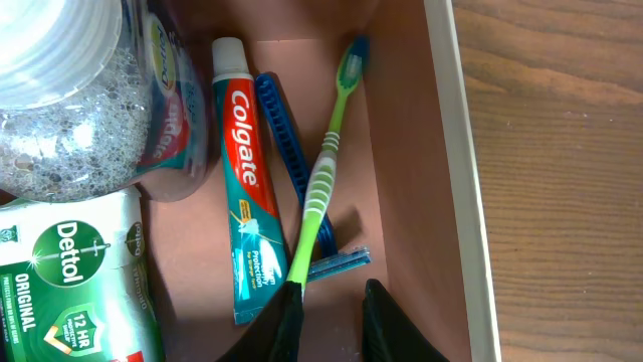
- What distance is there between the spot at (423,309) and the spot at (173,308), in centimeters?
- 12.6 cm
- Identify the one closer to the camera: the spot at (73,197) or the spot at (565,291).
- The spot at (73,197)
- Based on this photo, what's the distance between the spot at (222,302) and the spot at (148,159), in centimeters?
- 11.0 cm
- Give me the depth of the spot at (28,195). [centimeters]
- 7.9 cm
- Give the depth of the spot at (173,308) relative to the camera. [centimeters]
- 16.9 cm
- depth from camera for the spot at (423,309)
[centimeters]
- 14.8 cm
